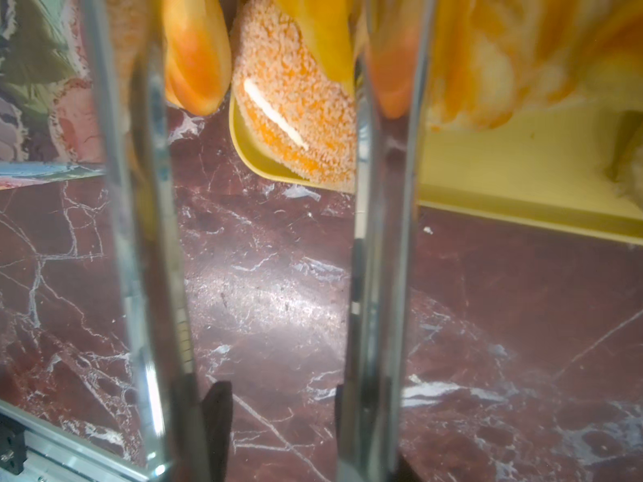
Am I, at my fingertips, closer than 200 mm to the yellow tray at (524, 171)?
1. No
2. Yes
2
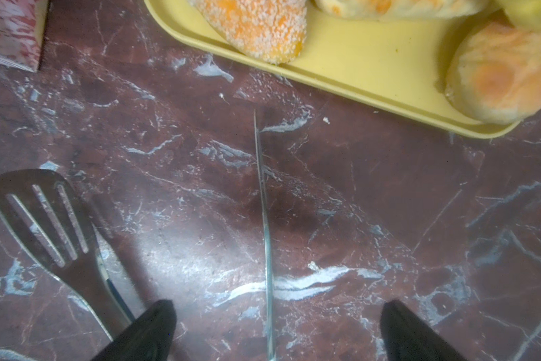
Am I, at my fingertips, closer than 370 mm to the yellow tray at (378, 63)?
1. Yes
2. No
1
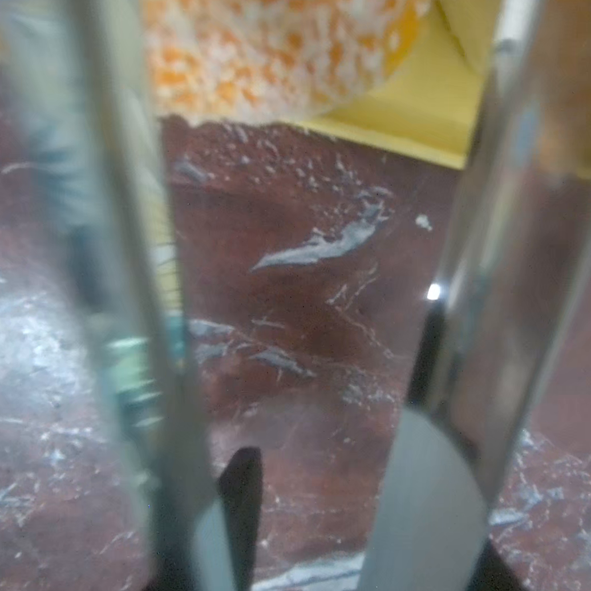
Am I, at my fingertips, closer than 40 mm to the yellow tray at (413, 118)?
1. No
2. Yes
1
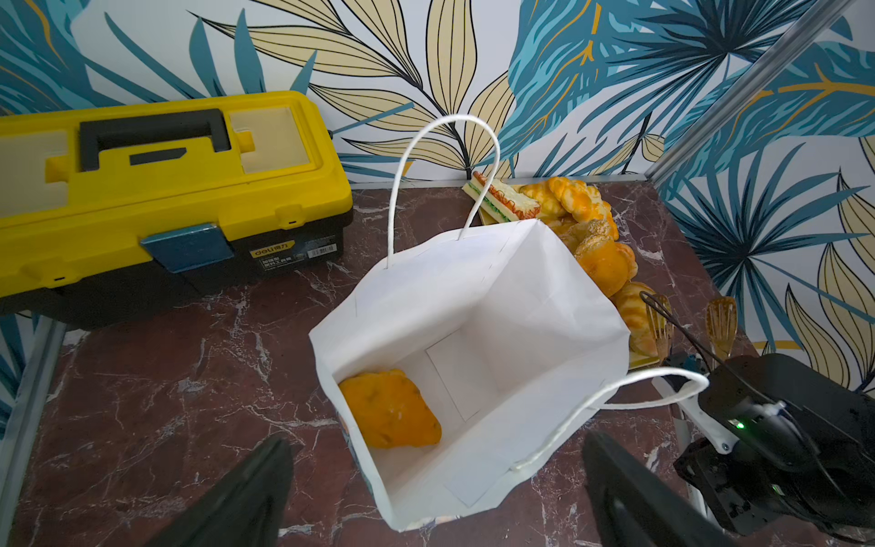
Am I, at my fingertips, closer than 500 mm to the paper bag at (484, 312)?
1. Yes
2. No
1
